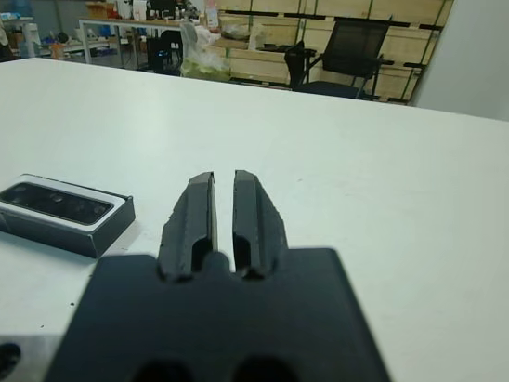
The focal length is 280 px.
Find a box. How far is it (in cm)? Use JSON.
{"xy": [35, 207], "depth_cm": 17.7}
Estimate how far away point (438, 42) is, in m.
2.09
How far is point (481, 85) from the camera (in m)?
1.99
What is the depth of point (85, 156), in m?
0.28
